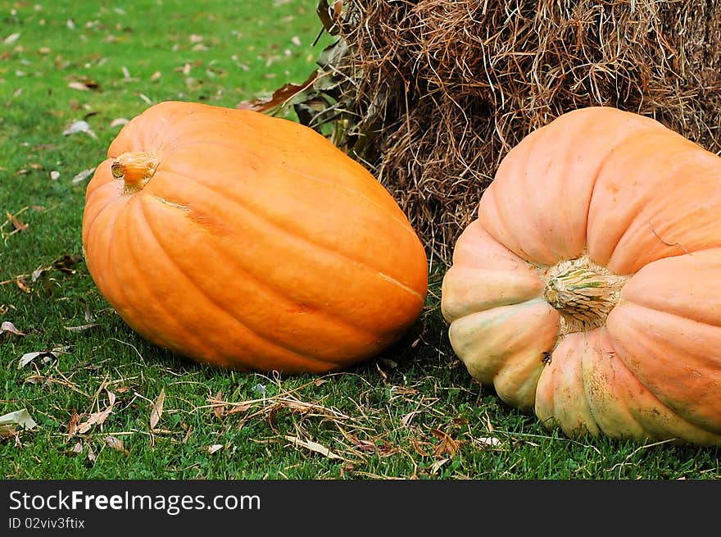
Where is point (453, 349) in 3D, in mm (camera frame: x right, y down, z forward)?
(304, 265, 2754)

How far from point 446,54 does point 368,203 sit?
0.80 meters

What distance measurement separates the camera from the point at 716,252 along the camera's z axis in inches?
83.1

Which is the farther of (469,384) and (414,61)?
(414,61)

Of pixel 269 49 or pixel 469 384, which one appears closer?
pixel 469 384

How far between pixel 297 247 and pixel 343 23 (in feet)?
4.80

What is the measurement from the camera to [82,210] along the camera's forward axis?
4508mm

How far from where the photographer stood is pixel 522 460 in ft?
7.41

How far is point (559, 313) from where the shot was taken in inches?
92.9

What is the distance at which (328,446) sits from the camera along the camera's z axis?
2355 millimetres

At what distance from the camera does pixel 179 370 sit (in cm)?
282

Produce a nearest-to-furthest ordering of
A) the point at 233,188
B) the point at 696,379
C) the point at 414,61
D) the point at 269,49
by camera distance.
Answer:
the point at 696,379 → the point at 233,188 → the point at 414,61 → the point at 269,49

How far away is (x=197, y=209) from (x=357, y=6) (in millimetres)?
1406

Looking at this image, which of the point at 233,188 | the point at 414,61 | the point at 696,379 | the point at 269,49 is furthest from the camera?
the point at 269,49

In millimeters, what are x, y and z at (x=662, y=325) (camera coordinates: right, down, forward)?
(757, 142, 2109)

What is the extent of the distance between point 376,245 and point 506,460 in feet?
2.71

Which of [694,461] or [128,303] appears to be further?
[128,303]

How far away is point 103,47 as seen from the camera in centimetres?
868

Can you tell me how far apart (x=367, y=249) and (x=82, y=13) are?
862 centimetres

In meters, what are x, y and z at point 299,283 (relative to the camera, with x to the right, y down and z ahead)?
(-0.19, 0.05, 2.61)

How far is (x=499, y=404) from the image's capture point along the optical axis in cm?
261

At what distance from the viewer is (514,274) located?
245 cm

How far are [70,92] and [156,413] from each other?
5.17 m
